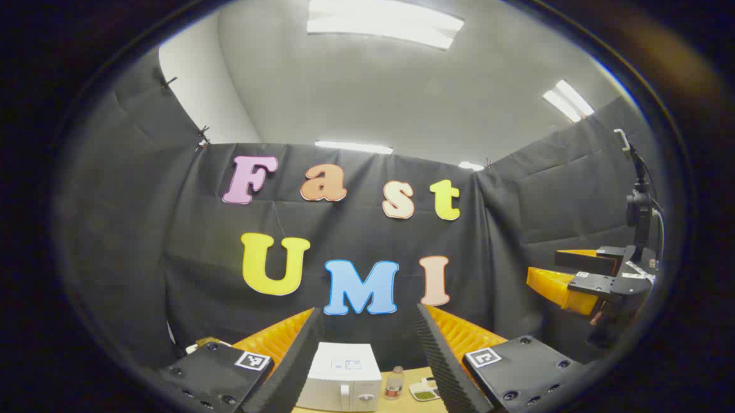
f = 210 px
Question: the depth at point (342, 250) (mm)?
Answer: ~995 millimetres

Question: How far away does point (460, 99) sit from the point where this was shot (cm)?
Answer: ~207.4 centimetres

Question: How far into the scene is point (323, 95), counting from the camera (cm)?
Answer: ~243.2 centimetres

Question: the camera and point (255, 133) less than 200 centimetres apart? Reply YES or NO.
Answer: NO

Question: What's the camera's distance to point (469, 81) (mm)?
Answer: ~1731 millimetres

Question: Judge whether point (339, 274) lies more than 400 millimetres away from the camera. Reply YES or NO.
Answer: YES

